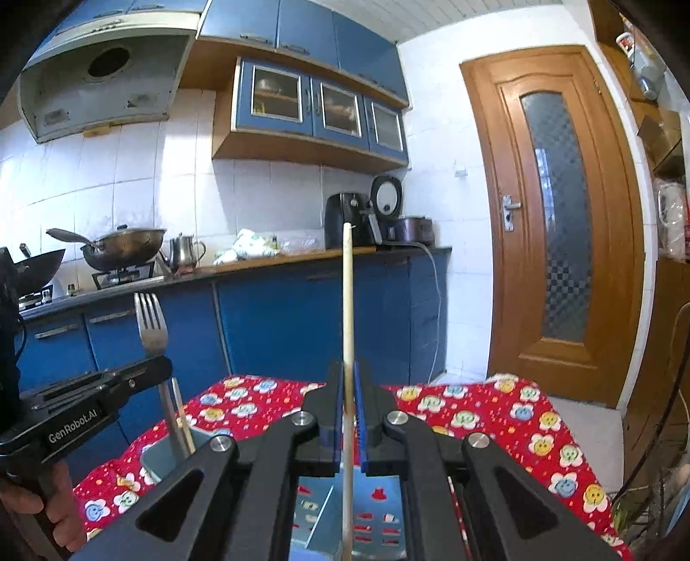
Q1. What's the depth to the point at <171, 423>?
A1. 5.9 inches.

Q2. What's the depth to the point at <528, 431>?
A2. 9.6 inches.

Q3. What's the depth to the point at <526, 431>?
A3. 9.6 inches.

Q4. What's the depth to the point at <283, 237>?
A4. 51.6 inches.

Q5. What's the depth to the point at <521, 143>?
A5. 37.0 inches.

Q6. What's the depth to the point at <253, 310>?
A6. 28.4 inches.

